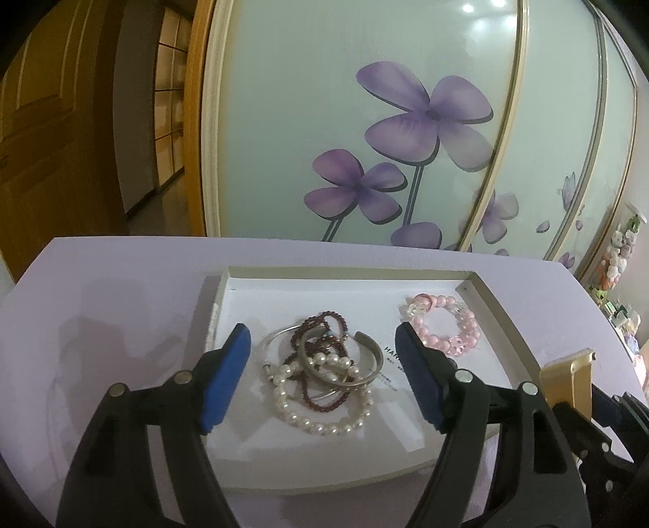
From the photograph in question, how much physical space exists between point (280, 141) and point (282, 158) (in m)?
0.043

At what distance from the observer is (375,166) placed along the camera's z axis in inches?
23.59

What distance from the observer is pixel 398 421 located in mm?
153

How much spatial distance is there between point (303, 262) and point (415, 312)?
13.8 centimetres

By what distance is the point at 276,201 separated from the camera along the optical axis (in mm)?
627

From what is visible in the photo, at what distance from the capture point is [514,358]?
0.196 m

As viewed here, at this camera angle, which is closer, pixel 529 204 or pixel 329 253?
pixel 329 253

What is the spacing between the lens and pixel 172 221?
1.765 metres

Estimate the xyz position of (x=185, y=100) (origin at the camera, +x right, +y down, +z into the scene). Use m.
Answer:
(-0.304, -0.362, 0.398)

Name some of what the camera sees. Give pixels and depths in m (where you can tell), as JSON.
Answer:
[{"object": "dark red bead strand", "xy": [318, 321]}, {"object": "shallow white tray", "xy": [492, 303], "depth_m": 0.244}, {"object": "pink bead bracelet", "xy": [444, 325]}, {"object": "silver bangle", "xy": [345, 357]}, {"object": "pearl bracelet", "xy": [325, 400]}]

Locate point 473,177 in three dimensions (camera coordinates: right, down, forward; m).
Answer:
(0.464, -0.273, 0.638)

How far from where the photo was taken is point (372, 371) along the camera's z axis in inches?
7.34

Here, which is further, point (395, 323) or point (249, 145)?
point (249, 145)

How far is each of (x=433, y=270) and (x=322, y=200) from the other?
0.433 meters

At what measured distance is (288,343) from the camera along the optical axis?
7.71 inches

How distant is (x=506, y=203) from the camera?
746 millimetres

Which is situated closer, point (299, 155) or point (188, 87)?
point (188, 87)

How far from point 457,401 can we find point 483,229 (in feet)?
3.153
